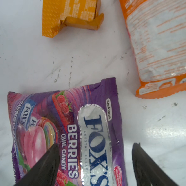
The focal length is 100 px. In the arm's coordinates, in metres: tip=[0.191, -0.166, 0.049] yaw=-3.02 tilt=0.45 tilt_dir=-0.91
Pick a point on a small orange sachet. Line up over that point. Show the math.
Small orange sachet: at (71, 15)
Going straight down, the gripper lands at: (94, 150)
Error right in the image ≈ -0.033 m
Error up in the image ≈ 0.127 m
Image right, in the arm's axes = (cos(yaw), sin(yaw)) = (cos(-3.02), sin(-3.02)) = (-0.993, -0.121)
Image up, in the arm's axes = (-sin(yaw), cos(yaw)) = (0.121, -0.993)
Move = error right × image right + error up × image up = -0.033 × (-0.993, -0.121) + 0.127 × (0.121, -0.993) = (0.048, -0.122) m
Target = tip + move = (0.191, -0.166) + (0.048, -0.122) = (0.239, -0.288) m
Distance to move = √(0.048² + (-0.122)²) = 0.131 m
Lined up before the move (within 0.02 m)? 0.131 ≥ 0.02, so no
